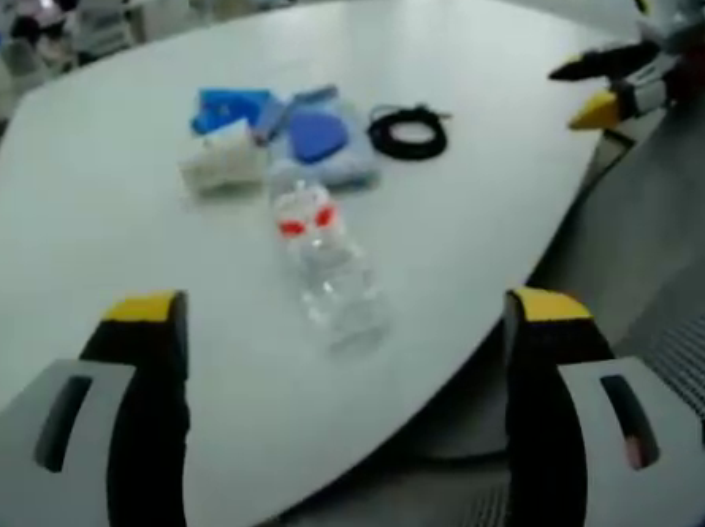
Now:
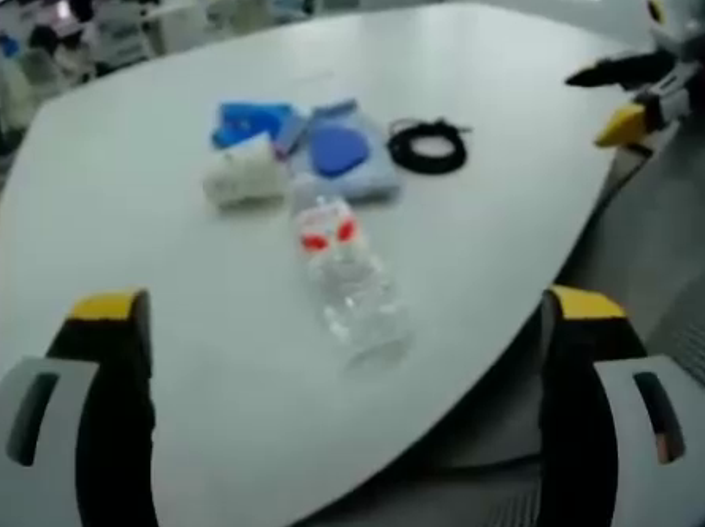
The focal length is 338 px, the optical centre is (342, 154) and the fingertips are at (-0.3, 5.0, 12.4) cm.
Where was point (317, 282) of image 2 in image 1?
[296, 268]
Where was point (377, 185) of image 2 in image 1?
[357, 171]
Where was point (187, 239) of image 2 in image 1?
[167, 227]
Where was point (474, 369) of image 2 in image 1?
[453, 359]
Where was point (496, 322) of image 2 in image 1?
[475, 309]
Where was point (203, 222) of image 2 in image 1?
[182, 209]
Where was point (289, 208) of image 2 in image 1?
[267, 193]
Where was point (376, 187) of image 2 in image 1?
[355, 173]
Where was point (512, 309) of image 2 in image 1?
[491, 299]
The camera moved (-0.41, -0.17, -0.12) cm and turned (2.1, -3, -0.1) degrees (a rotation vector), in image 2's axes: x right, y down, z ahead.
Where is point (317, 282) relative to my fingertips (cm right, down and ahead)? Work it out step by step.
Match in image 1: (296, 268)
Lens distortion: small
With the camera's turn undone = (296, 268) rotated by (-2.1, 3, 0.1) degrees = (313, 281)
Shift in x = 313 - 317 = -4 px, too small to triangulate
Estimated depth ≈ 25.4 cm
Right of the camera ≈ -1.9 cm
Down from the camera ≈ 10.1 cm
From the fingertips = (right, down, depth) - fingertips = (-1.9, 10.1, 25.4) - (-0.3, 5.0, 12.4) = (-1.6, 5.1, 13.0) cm
Between the fingers? no
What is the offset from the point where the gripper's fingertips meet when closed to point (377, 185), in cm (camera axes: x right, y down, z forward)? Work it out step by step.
Match in image 1: (357, 171)
Lens distortion: small
With the camera's turn undone = (357, 171) rotated by (-2.1, 3, 0.1) degrees = (375, 184)
Shift in x = 375 - 377 = -2 px, too small to triangulate
Estimated depth ≈ 35.5 cm
Right of the camera ≈ 3.8 cm
Down from the camera ≈ 3.4 cm
From the fingertips = (right, down, depth) - fingertips = (3.8, 3.4, 35.5) - (-0.3, 5.0, 12.4) = (4.1, -1.6, 23.1) cm
Between the fingers? no
